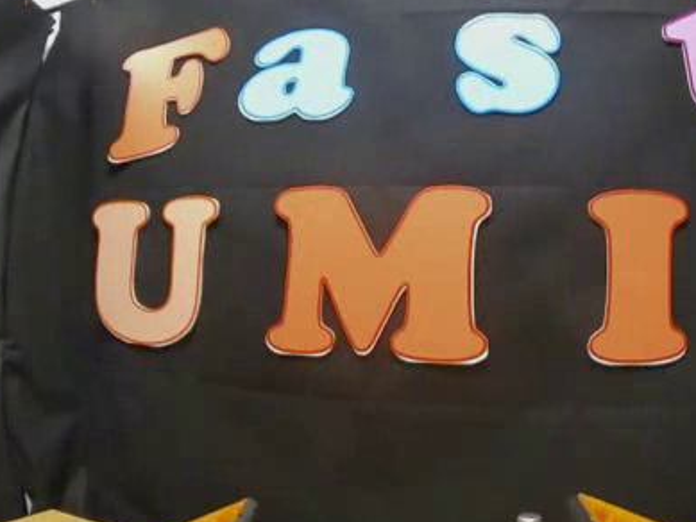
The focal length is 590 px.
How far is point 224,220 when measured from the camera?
3.625 ft

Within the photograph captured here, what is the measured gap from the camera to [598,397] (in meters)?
0.838

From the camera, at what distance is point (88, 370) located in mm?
1154

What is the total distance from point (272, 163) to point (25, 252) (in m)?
0.668

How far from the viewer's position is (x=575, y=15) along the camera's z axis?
101.9 centimetres

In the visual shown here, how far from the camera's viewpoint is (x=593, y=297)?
0.877 m

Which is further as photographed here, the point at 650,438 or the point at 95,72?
the point at 95,72

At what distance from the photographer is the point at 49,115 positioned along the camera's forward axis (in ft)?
4.445

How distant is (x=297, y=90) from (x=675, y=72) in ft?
2.438

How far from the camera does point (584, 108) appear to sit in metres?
0.960

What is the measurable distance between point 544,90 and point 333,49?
0.444 metres

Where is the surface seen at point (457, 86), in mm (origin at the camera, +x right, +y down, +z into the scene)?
(197, -375, 1039)

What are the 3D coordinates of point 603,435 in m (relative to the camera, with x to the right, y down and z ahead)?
(0.395, 0.317, 0.821)

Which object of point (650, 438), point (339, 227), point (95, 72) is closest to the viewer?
point (650, 438)

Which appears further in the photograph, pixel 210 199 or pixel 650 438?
pixel 210 199

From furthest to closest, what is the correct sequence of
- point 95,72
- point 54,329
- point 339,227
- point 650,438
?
point 95,72 → point 54,329 → point 339,227 → point 650,438

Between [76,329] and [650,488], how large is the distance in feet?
3.829

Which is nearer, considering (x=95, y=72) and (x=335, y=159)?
(x=335, y=159)

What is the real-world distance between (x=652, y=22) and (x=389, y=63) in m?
0.549

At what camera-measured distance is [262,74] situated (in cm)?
117.7

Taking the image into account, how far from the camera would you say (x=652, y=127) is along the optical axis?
918mm

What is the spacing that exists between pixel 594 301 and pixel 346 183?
0.490 metres

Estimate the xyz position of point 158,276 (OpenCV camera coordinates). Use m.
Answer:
(-0.378, 0.034, 1.126)
